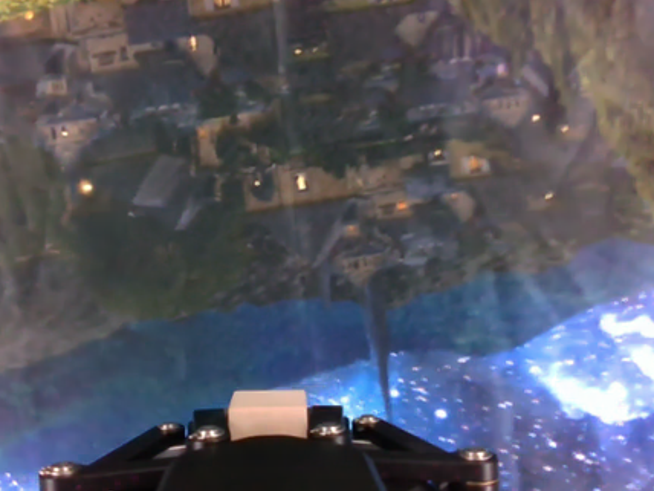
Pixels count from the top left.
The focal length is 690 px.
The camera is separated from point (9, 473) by 0.333 m.
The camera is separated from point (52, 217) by 0.333 m.
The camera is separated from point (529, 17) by 0.347 m.
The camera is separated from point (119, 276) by 0.335 m.
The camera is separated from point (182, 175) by 0.337 m.
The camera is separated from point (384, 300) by 0.344 m.
